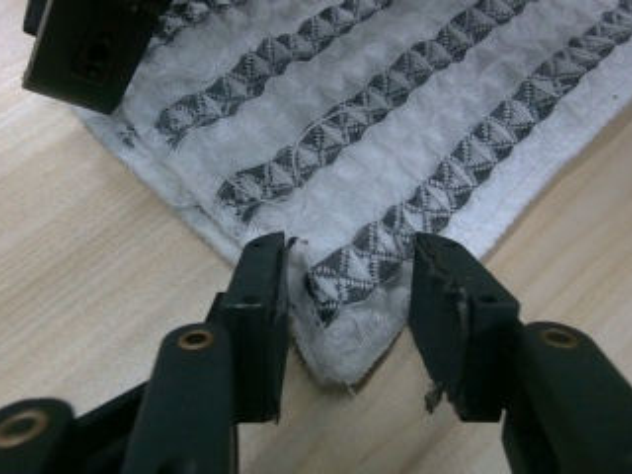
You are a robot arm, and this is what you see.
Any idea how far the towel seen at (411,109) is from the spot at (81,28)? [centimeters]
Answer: 9.1 centimeters
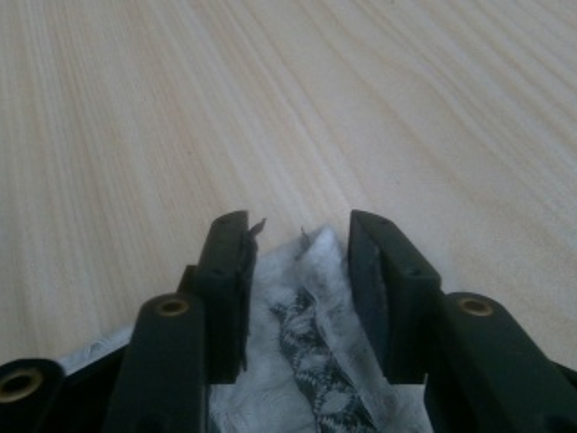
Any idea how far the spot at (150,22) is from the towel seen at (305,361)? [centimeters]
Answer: 13.8 centimeters
